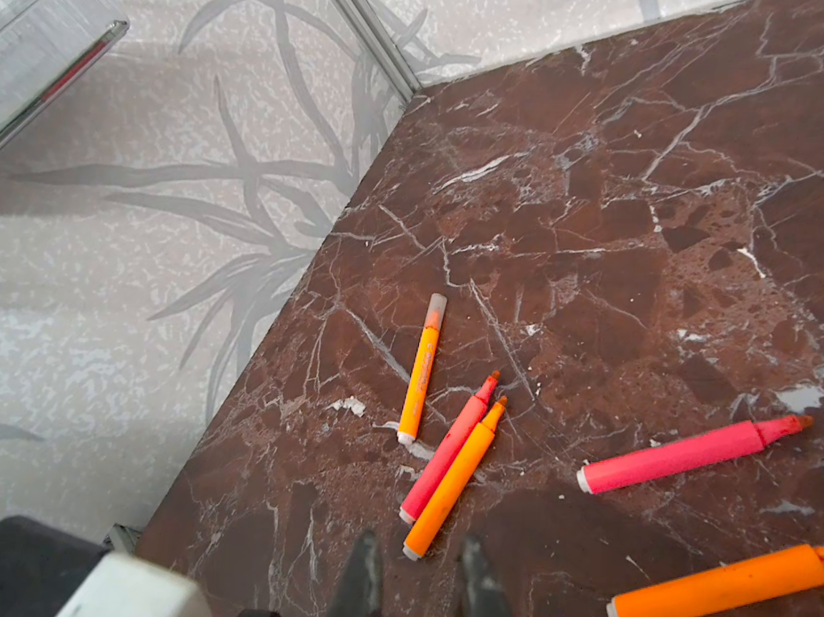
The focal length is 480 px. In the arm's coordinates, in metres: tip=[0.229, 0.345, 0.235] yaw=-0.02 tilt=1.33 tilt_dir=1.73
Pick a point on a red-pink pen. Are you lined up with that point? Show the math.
Red-pink pen: at (449, 446)
Spot straight below the gripper: (405, 553)
Error right in the picture ≈ -0.109 m (as if seen from straight overhead; perspective puts the point's pixel right of the landing spot)
Error up in the picture ≈ 0.143 m
Picture right, in the arm's axes = (cos(yaw), sin(yaw)) = (cos(-0.02), sin(-0.02)) = (1.000, -0.020)
Picture up, in the arm's axes = (-sin(yaw), cos(yaw)) = (0.020, 1.000)
Move = error right * picture right + error up * picture up = -0.109 * (1.000, -0.020) + 0.143 * (0.020, 1.000) = (-0.106, 0.145) m
Goal = tip + move = (0.229, 0.345) + (-0.106, 0.145) = (0.123, 0.490) m
Distance to move = sqrt((-0.106)^2 + 0.145^2) = 0.180 m
Lined up (within 0.02 m)? 0.180 >= 0.02, so no
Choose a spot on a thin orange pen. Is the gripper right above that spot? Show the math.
Thin orange pen: at (421, 373)
Spot straight below the gripper: (405, 553)
Error right in the picture ≈ -0.133 m (as if seen from straight overhead; perspective puts the point's pixel right of the landing spot)
Error up in the picture ≈ 0.214 m
Picture right, in the arm's axes = (cos(yaw), sin(yaw)) = (cos(-0.02), sin(-0.02)) = (1.000, -0.020)
Picture up, in the arm's axes = (-sin(yaw), cos(yaw)) = (0.020, 1.000)
Move = error right * picture right + error up * picture up = -0.133 * (1.000, -0.020) + 0.214 * (0.020, 1.000) = (-0.129, 0.217) m
Goal = tip + move = (0.229, 0.345) + (-0.129, 0.217) = (0.100, 0.562) m
Distance to move = sqrt((-0.129)^2 + 0.217^2) = 0.252 m
Lined up (within 0.02 m)? 0.252 >= 0.02, so no
